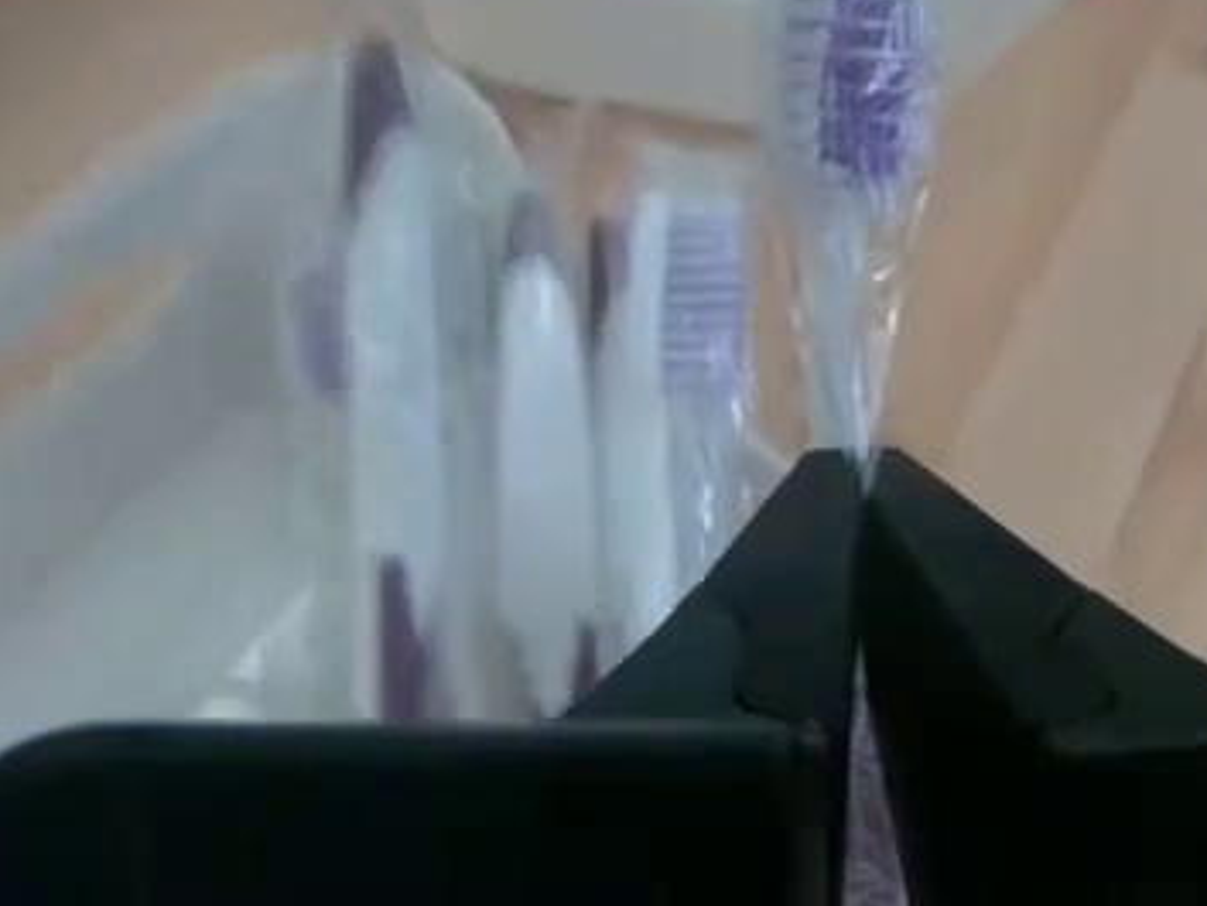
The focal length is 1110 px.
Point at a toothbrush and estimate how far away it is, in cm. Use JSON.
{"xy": [548, 517], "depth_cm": 15.1}
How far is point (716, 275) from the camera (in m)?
0.158
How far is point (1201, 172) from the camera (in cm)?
29.8
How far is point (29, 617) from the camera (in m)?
0.182
